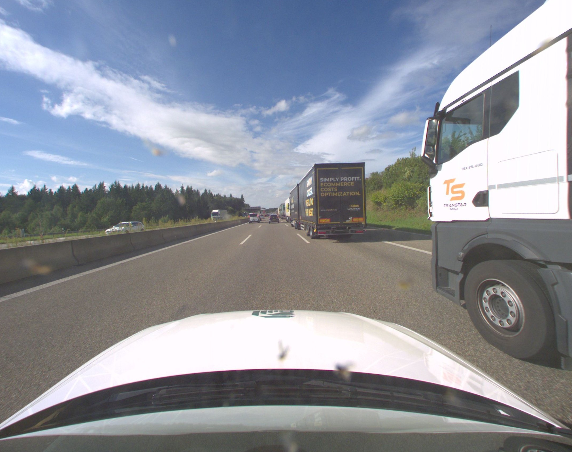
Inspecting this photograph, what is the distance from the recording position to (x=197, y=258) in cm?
922

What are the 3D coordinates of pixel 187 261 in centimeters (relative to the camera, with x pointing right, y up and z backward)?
(-338, -120, -866)

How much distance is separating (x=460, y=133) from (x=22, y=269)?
10.1 m

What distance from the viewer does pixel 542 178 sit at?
2.51 meters

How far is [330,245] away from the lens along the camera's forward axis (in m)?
12.5

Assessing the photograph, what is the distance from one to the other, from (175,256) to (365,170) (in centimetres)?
972

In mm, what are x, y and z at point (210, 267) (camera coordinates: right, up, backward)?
(-2265, -1213, -7603)

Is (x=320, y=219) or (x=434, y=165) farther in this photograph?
(x=320, y=219)

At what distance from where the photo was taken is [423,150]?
3767mm

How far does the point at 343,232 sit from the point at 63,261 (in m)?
11.6

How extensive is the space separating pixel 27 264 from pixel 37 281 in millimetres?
1029

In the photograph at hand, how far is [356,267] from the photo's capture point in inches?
290

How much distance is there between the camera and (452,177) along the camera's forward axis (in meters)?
3.70

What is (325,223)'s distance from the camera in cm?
1310

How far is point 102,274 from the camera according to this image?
6760mm

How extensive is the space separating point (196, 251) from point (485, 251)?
984cm

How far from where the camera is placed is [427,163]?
13.4ft

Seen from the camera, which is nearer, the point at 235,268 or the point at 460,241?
the point at 460,241

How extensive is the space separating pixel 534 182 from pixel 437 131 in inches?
62.1

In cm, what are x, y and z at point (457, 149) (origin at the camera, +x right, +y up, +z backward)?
(243, 108, -380)

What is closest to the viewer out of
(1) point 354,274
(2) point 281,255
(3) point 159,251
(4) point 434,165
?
(4) point 434,165

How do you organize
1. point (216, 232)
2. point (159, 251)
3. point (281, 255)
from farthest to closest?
point (216, 232) → point (159, 251) → point (281, 255)
